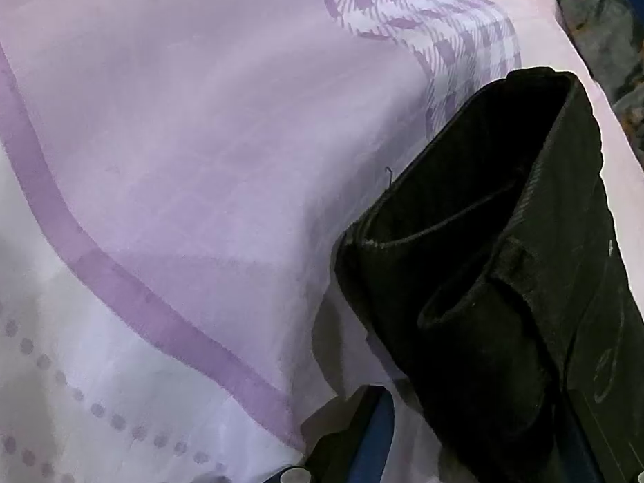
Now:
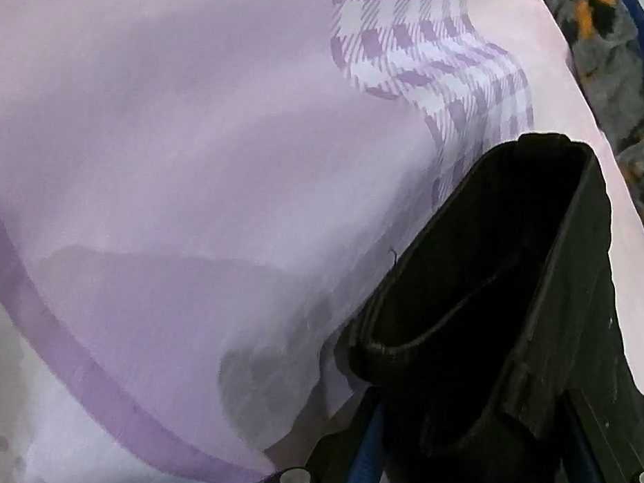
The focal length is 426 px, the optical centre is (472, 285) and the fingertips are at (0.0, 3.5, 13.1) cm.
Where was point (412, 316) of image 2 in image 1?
[408, 221]
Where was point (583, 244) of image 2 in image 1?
[572, 157]
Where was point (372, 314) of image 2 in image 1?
[368, 219]
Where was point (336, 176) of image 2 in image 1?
[333, 101]
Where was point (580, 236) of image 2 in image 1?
[568, 149]
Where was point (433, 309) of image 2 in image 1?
[429, 222]
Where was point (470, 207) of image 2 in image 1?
[463, 139]
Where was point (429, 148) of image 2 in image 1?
[419, 78]
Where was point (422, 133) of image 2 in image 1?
[412, 66]
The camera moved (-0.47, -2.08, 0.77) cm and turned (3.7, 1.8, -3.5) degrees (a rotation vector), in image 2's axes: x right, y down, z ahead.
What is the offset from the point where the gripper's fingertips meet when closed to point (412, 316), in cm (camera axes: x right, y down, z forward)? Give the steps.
In image 1: (408, 221)
Lens distortion: small
Corrected for the turn = (408, 221) rotated by (-3.7, -1.8, 3.5) degrees = (398, 244)
Parallax in y = 244 - 316 = -72 px
Pixels from centre = 244 - 285 = -41 px
Depth = (focal length · move down - pixels from centre · move ahead) / parallax = (426 · (-2.08) - (-41) · 0.77) / (-72) = (-886.08 - (-31.57)) / (-72) = -854.51 / (-72) = 11.9 cm
Right of the camera = (x - centre x) · depth / focal length = (412 - 472) · 11.9 / 426 = -1.7 cm
Down from the camera = (y - centre y) · depth / focal length = (316 - 285) · 11.9 / 426 = 0.9 cm
Offset = (right, down, depth) - fingertips = (-1.7, 0.9, 11.9) - (0.0, 3.5, 13.1) = (-1.7, -2.6, -1.2) cm
Between the fingers? no
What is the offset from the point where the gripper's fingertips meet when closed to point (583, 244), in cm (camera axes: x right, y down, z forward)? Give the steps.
In image 1: (572, 157)
Lens distortion: too large to triangulate
Estimated depth ≈ 13.8 cm
Right of the camera = (x - centre x) · depth / focal length = (583 - 472) · 13.8 / 426 = 3.6 cm
Down from the camera = (y - centre y) · depth / focal length = (244 - 285) · 13.8 / 426 = -1.3 cm
Offset = (right, down, depth) - fingertips = (3.6, -1.3, 13.8) - (0.0, 3.5, 13.1) = (3.6, -4.8, 0.7) cm
Between the fingers? no
